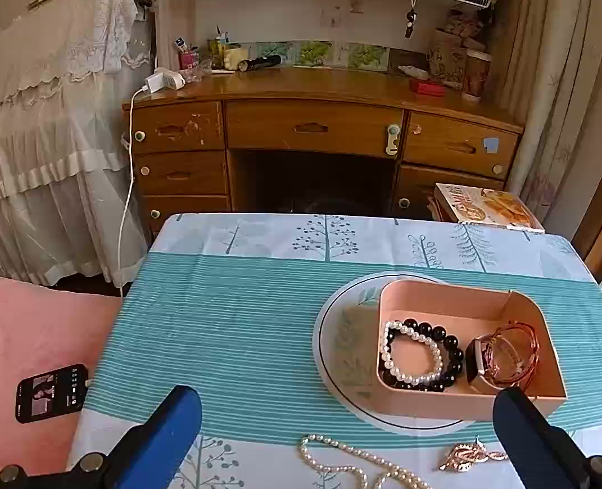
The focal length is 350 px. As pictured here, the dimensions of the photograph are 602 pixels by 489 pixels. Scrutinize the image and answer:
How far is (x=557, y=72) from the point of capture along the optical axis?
2.140ft

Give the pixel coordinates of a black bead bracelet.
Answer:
[450, 347]

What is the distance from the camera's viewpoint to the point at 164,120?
37.01 inches

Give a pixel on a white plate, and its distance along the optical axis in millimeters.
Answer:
(340, 338), 334 millimeters

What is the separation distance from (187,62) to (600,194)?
1.425 meters

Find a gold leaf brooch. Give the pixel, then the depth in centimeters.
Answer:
(470, 456), 22.1 centimeters

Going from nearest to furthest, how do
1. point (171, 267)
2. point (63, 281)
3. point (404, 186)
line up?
point (171, 267) < point (404, 186) < point (63, 281)

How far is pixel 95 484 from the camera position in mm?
55

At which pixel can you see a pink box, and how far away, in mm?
(449,402), 237 mm

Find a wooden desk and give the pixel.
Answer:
(312, 127)

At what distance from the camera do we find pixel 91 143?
0.949 meters

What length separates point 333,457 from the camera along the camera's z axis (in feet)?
0.780

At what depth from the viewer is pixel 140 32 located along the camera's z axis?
0.965 metres

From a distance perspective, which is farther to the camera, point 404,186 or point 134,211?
point 134,211

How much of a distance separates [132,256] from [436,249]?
3.785 feet

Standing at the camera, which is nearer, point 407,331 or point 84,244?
point 407,331

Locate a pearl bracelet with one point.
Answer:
(411, 355)

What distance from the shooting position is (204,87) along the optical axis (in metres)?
0.957

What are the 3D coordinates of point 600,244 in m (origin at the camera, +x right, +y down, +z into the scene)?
(0.766, -0.032, 0.651)

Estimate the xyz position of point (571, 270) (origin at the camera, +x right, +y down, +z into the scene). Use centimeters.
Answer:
(41.5, 2.6, 41.4)

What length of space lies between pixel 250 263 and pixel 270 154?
876 mm

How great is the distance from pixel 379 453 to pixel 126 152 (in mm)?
1195

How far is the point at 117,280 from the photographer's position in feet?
3.923
